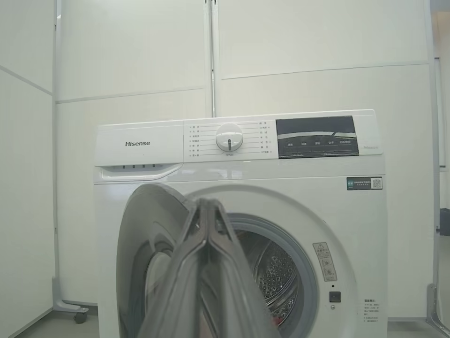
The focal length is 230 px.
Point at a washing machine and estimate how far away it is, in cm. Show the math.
Position in the image: (289, 167)
Opposite edges: (97, 226), (386, 223)
Apparent span = sqrt((386 - 97)**2 + (226 - 223)**2) = 289 px
Physical span ~ 55.8 cm
Depth = focal length * physical span / apparent span = 230 * 55.8 / 289 = 44.4 cm
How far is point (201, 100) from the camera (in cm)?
108.7
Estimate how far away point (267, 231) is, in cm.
44.5
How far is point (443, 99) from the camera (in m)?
2.351
